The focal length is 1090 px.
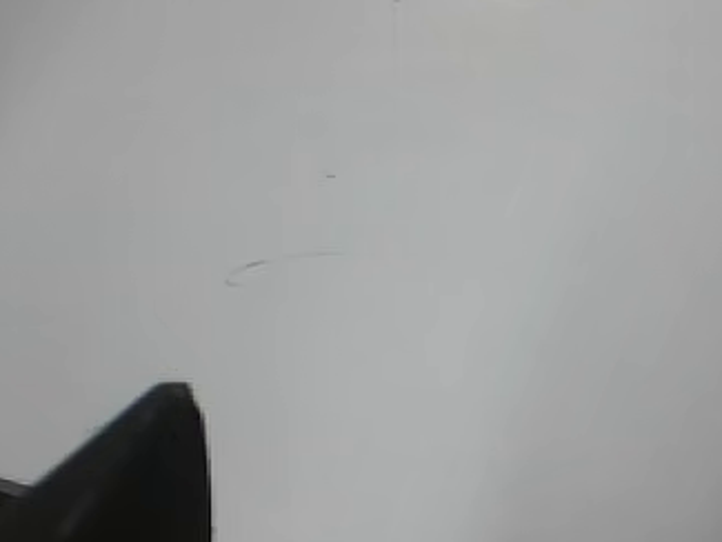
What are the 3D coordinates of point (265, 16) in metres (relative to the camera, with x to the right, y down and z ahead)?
(-0.040, -0.107, 0.464)

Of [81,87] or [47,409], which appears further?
[81,87]

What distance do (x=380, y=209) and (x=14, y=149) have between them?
5.63 inches

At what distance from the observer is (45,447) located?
0.367 metres

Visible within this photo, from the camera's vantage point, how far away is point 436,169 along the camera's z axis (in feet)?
1.353

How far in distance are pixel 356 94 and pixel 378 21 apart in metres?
0.042

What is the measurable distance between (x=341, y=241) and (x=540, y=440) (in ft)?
0.343

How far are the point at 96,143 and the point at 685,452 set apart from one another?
0.813 feet

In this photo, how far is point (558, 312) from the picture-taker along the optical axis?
0.374 metres

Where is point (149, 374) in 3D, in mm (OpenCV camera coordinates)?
(-69, 34, 377)

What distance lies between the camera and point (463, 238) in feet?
1.294

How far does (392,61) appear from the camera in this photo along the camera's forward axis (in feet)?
1.458

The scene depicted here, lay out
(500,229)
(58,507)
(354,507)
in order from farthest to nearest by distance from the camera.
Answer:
(500,229), (354,507), (58,507)

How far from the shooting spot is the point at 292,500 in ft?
1.145

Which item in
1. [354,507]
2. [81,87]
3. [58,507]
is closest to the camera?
[58,507]

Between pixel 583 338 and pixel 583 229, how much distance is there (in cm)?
4.6

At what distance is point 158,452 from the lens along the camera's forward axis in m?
0.108

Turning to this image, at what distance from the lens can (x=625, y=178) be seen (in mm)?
402

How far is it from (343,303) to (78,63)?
16.0 centimetres

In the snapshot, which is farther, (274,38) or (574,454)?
(274,38)

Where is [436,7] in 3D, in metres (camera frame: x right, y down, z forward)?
(0.032, -0.112, 0.459)

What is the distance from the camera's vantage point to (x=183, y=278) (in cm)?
39.7

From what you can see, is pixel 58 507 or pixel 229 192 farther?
pixel 229 192
